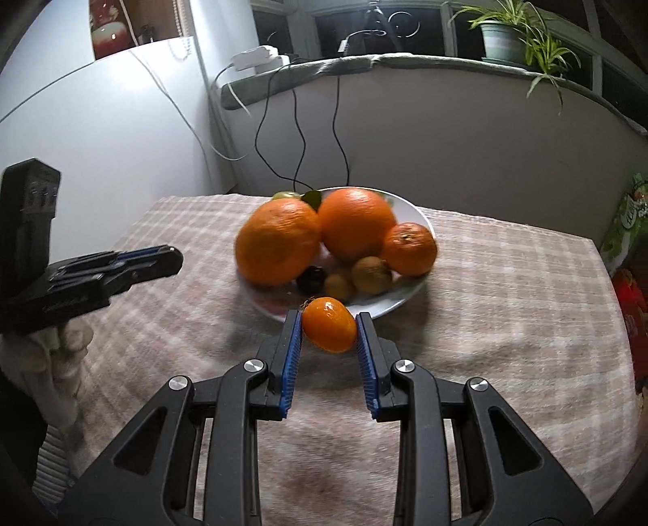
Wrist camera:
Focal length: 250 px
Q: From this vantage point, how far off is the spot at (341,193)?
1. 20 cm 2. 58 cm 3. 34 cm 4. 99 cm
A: 1. 20 cm
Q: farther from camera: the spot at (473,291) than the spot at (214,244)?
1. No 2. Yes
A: 1. No
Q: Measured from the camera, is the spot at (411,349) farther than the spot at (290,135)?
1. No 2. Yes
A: 1. No
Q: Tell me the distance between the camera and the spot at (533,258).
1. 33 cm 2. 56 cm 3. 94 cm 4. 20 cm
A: 4. 20 cm
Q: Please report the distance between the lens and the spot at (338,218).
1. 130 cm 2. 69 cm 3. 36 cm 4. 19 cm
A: 4. 19 cm
